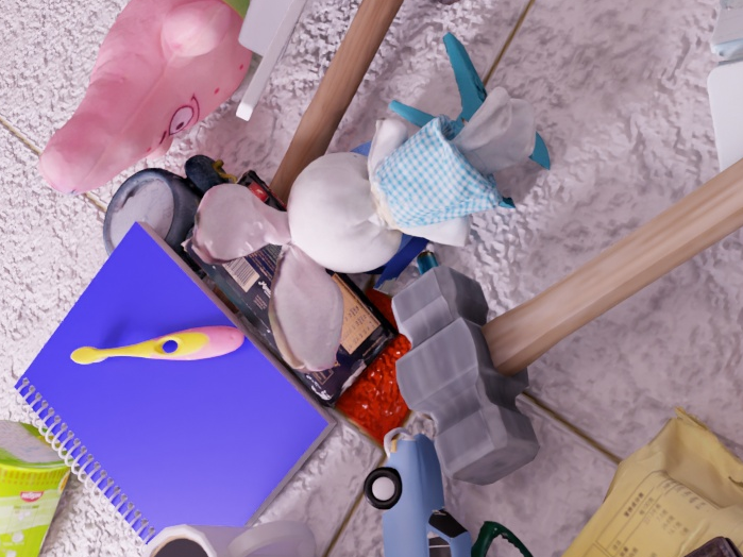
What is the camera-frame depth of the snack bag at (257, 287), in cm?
65.0
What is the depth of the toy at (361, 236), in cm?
58.7
